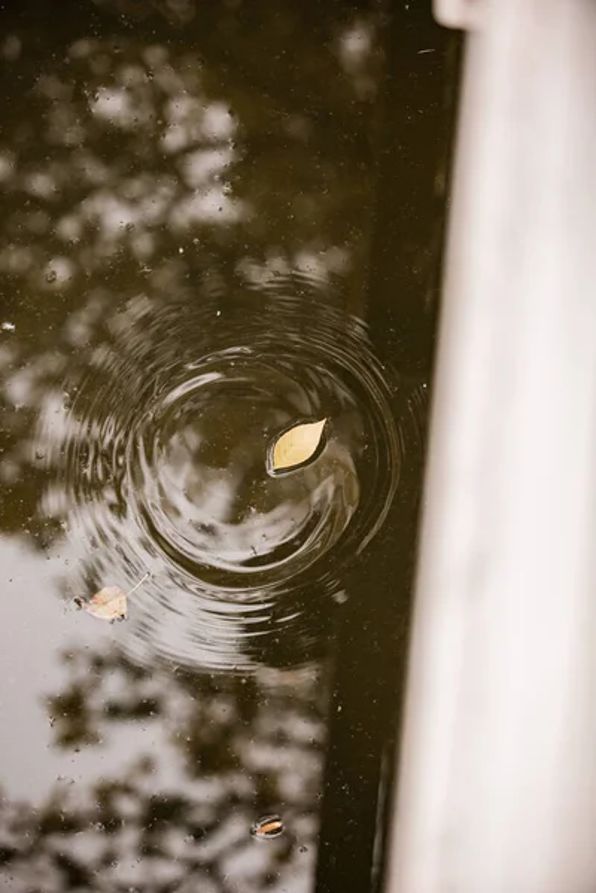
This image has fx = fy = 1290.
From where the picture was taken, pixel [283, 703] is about 99.1 cm away.
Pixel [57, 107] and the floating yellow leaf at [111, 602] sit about 38.6 cm from each other.
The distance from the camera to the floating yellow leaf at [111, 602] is 98.5 cm.
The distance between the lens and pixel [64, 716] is 98.7 cm.
